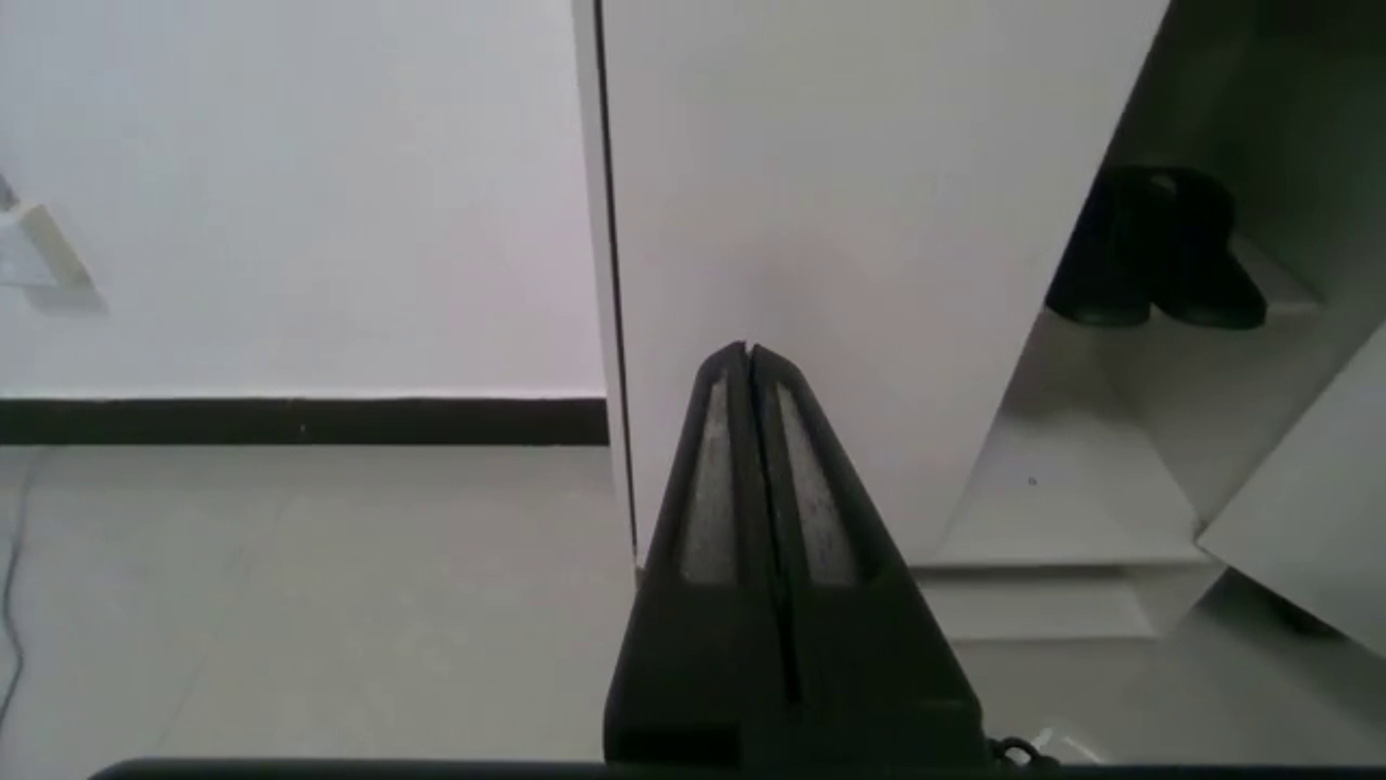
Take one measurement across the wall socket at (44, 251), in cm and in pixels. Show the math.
Real size ≈ 8.3 cm
Edges: (44, 206), (44, 287)
Apparent size = 287 - 206 = 81 px
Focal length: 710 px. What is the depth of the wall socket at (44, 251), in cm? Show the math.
Distance from the camera = focal length × real size / apparent size = 710 × 8.3 / 81 = 72.8 cm
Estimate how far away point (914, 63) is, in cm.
33.1
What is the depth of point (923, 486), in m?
0.543
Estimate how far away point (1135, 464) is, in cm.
69.6
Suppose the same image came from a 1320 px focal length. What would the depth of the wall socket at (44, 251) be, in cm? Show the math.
Distance from the camera = focal length × real size / apparent size = 1320 × 8.3 / 81 = 135.3 cm
